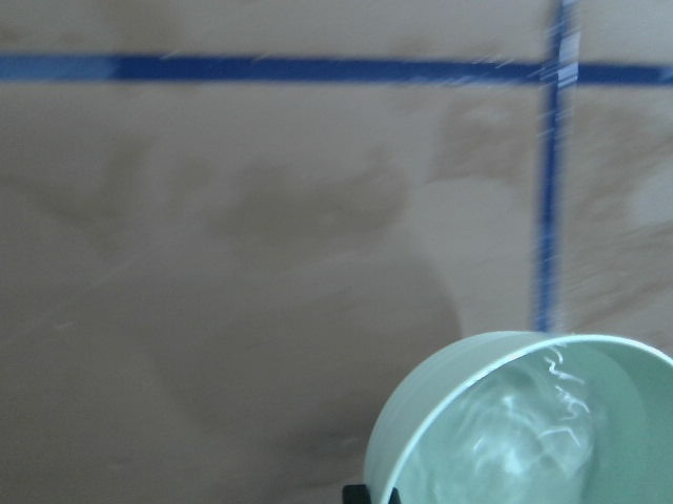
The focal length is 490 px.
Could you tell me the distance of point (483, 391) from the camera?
182 mm

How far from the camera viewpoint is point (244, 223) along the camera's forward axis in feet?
0.63

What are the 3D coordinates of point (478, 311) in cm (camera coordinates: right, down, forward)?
(6.3, 2.5, 21.6)

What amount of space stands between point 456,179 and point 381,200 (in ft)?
0.11

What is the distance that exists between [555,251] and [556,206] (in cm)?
2.0

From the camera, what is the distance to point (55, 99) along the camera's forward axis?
173mm

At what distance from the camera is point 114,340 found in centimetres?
18.9

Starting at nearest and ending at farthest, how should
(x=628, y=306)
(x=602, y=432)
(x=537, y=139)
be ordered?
(x=602, y=432) < (x=537, y=139) < (x=628, y=306)

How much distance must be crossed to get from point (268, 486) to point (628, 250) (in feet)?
0.64

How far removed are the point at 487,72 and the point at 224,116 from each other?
0.11 m

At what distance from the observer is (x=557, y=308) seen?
224 millimetres

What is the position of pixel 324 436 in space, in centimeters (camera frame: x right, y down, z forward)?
(-0.5, 7.8, 20.9)

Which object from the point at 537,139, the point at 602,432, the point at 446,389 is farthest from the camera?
the point at 537,139

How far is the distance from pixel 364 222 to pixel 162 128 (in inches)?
3.35

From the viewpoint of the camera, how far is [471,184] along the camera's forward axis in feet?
0.68

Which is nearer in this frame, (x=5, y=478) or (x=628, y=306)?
(x=5, y=478)

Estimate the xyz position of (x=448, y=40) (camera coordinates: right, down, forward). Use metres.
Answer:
(0.045, -0.086, 0.196)

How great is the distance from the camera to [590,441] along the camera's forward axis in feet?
0.61

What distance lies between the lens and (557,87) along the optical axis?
0.21 meters

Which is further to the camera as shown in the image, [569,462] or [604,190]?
[604,190]

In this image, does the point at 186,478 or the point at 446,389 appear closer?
the point at 446,389

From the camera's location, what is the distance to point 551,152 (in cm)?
21.3

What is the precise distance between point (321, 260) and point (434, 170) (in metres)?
0.06
